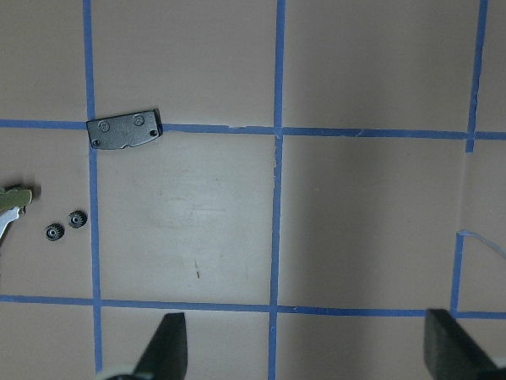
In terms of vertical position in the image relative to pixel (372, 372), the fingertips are further up.
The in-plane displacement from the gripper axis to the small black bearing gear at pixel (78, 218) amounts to 27.1 centimetres to the left and 3.5 centimetres down.
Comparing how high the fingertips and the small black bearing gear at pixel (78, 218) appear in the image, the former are lower.
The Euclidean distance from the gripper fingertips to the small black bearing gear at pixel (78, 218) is 44.4 centimetres.
